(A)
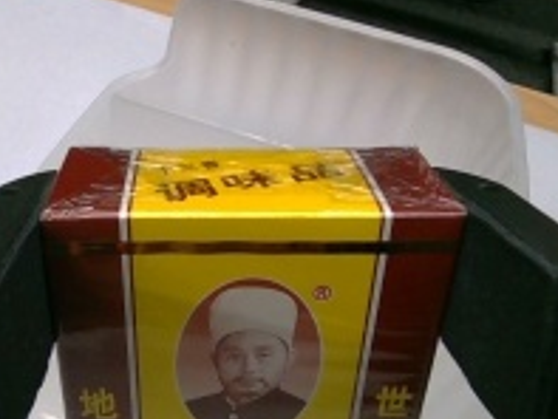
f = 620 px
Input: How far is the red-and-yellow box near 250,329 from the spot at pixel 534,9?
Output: 83.5 in
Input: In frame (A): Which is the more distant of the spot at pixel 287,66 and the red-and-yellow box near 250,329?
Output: The spot at pixel 287,66
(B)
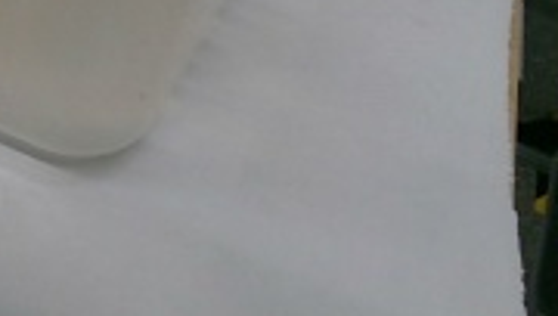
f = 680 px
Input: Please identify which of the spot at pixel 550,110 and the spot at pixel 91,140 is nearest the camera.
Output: The spot at pixel 91,140
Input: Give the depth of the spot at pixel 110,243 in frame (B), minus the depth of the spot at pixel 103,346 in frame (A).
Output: 3.2 in
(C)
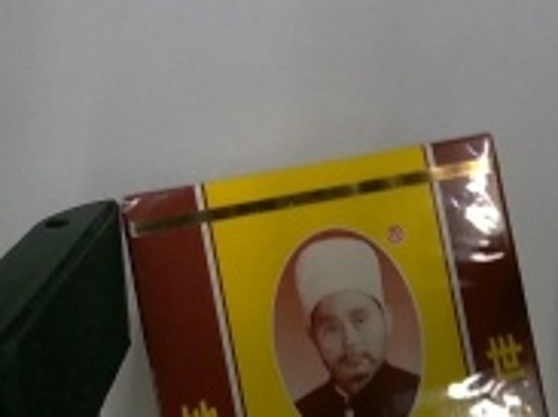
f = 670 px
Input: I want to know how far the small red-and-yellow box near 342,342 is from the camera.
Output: 3.9 in
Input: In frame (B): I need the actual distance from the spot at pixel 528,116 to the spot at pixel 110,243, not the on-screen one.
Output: 57.2 in
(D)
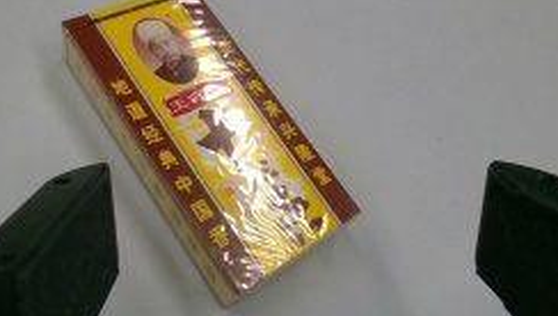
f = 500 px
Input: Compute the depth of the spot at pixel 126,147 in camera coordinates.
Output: 7.2 in
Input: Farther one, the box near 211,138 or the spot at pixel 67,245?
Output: The box near 211,138
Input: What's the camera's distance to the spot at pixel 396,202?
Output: 8.9 in
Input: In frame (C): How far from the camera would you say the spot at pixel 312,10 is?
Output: 5.0 in
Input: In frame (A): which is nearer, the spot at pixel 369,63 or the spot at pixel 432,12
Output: The spot at pixel 369,63
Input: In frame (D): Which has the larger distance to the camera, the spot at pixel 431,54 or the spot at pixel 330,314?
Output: The spot at pixel 431,54
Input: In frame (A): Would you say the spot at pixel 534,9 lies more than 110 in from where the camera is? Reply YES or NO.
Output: NO
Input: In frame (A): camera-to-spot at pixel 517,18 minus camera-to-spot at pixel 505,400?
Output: 71.7 in
